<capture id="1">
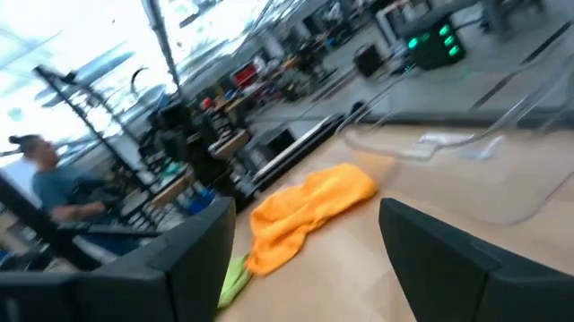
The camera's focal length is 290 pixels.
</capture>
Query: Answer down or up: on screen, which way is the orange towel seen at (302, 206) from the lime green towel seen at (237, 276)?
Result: up
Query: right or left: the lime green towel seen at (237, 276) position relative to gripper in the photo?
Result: left
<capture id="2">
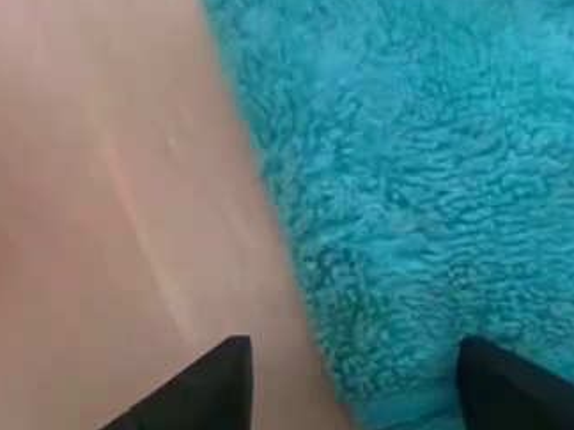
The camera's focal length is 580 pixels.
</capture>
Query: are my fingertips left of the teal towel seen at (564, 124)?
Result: Yes
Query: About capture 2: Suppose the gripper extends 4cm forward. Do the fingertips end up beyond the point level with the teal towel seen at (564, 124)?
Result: Yes
